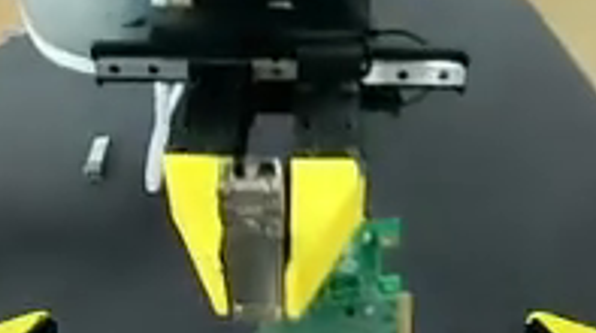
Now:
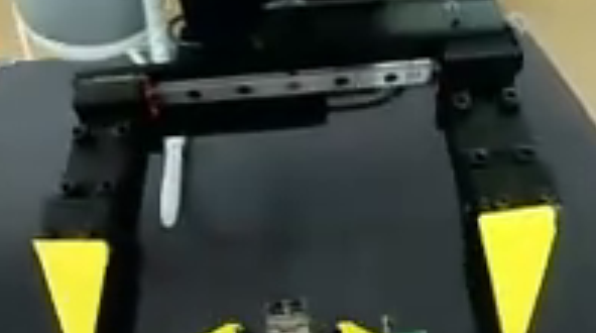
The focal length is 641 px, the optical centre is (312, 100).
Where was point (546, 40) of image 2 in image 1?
[545, 7]
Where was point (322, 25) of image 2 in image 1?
moved
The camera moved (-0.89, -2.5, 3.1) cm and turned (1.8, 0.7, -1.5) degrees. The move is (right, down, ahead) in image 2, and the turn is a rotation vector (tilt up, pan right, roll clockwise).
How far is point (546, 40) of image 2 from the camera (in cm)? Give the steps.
Match in image 1: (545, 7)
Lens distortion: too large to triangulate
Depth by eye ≈ 229.7 cm
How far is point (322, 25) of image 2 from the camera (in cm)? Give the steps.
Match in image 1: it moved, so can't triangulate
Depth by eye ≈ 18.7 cm
